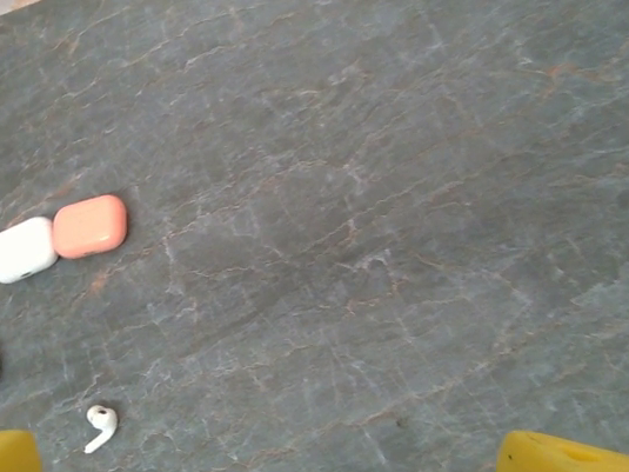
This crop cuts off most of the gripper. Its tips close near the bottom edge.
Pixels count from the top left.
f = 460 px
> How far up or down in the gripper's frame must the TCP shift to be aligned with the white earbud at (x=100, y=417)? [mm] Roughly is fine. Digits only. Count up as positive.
-144
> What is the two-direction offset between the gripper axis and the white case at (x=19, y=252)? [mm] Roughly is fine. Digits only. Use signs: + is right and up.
(-194, -66)
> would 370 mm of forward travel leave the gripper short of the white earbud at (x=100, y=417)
No.
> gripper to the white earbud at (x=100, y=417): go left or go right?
left
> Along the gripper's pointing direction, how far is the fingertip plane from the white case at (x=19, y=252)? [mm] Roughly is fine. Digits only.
264
